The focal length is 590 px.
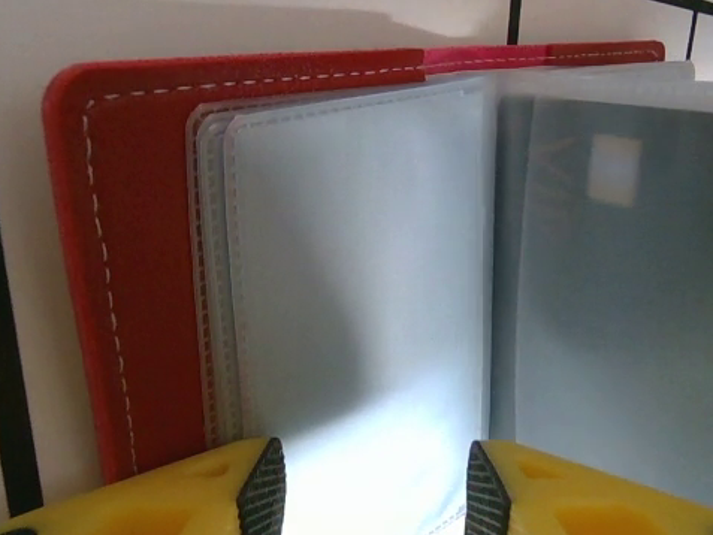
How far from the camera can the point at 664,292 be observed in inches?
3.66

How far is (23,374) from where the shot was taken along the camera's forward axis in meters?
0.073

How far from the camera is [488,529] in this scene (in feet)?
0.272

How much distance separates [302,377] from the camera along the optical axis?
0.094 meters

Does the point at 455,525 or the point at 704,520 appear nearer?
the point at 704,520

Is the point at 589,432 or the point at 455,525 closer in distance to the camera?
the point at 589,432

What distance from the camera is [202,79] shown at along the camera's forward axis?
0.072m

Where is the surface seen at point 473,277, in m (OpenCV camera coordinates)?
(0.024, 0.002, 0.119)

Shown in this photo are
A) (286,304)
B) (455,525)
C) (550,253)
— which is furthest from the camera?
(455,525)

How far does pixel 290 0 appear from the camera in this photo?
85 millimetres

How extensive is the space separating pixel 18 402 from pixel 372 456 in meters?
0.063

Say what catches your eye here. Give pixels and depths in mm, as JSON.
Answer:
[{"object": "grey card", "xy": [653, 293], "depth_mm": 94}]

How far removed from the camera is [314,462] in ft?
0.334

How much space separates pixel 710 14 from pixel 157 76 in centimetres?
19.7

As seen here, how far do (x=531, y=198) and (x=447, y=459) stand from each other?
6.2 centimetres

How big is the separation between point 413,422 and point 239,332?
0.050 m

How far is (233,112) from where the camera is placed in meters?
0.075

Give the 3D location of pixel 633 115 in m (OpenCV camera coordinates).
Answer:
(0.043, -0.023, 0.089)
